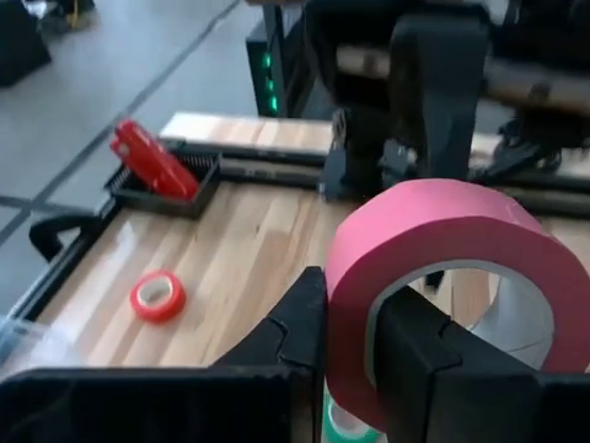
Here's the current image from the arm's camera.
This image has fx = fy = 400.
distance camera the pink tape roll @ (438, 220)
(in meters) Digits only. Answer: 0.077
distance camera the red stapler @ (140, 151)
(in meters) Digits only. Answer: 0.585
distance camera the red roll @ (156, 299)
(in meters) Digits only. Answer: 0.489
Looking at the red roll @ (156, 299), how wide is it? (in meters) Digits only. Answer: 0.062
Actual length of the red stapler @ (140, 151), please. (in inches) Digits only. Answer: 6.1
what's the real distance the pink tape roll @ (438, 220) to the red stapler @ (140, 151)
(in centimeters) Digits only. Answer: 58.6
